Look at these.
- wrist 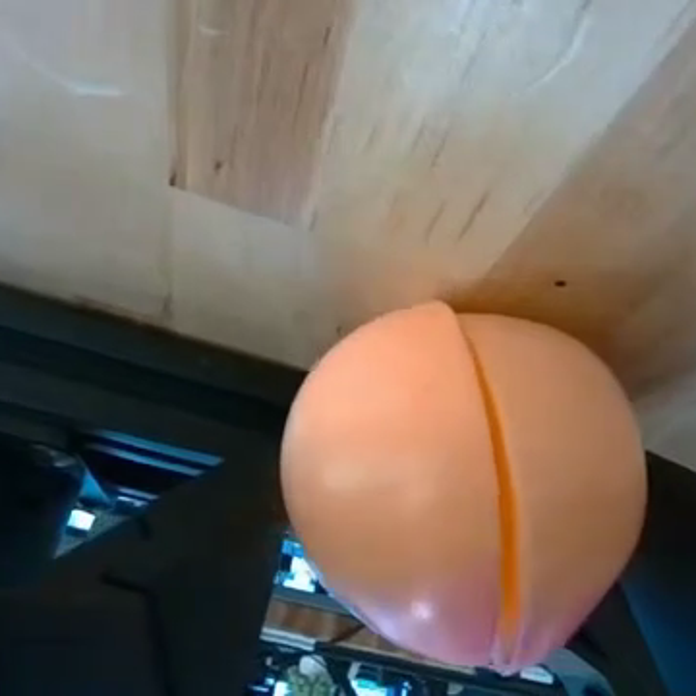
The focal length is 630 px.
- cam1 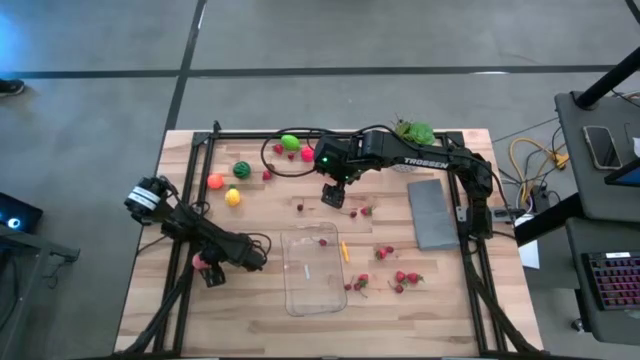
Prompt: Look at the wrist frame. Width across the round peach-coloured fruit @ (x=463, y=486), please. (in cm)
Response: Roughly 5.0 centimeters.

